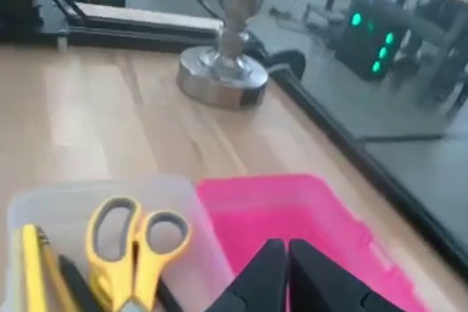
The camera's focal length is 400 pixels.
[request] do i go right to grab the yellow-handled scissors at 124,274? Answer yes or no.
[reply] No
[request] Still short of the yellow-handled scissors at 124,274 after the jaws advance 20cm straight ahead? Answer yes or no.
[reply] No
